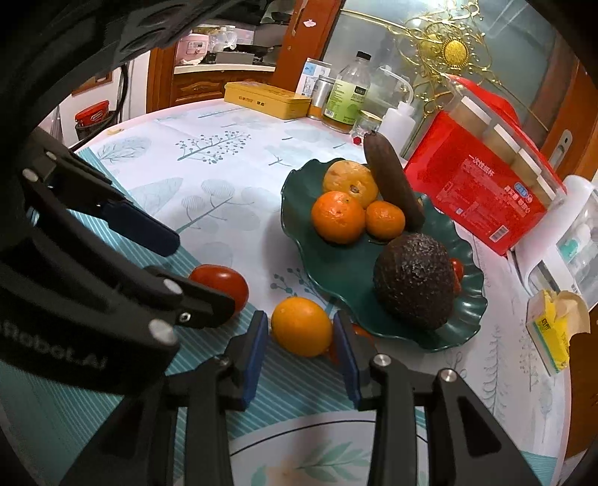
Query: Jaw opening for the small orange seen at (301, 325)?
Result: 3.6cm
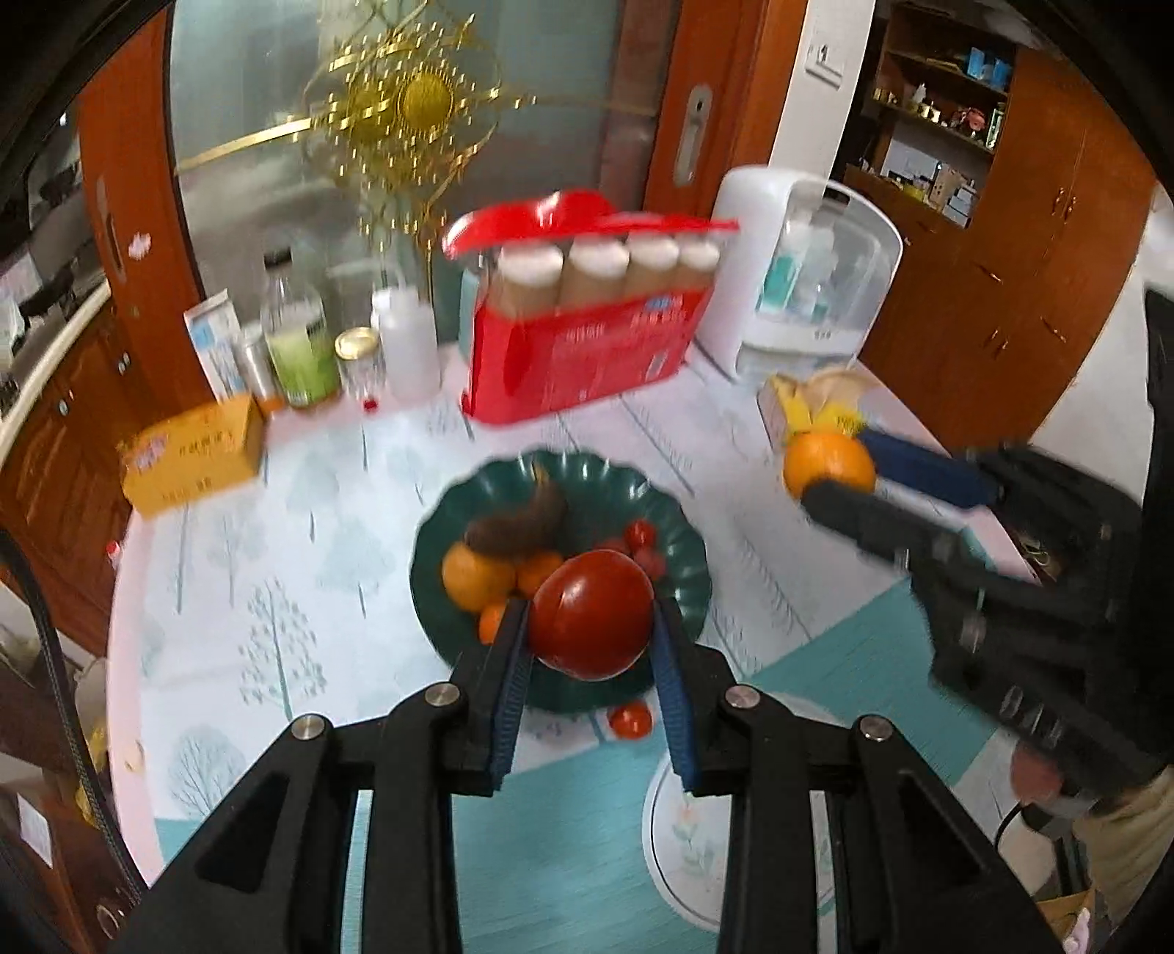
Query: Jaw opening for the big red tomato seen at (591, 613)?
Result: 3.3cm
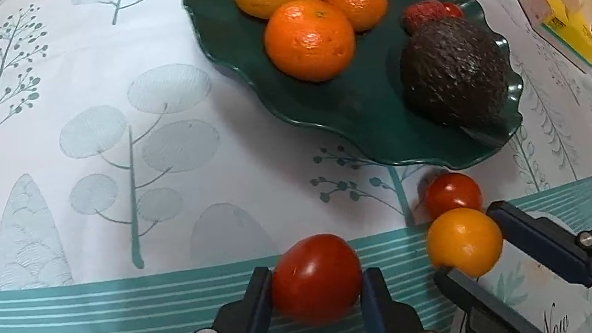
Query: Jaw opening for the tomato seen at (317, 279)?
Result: 3.2cm
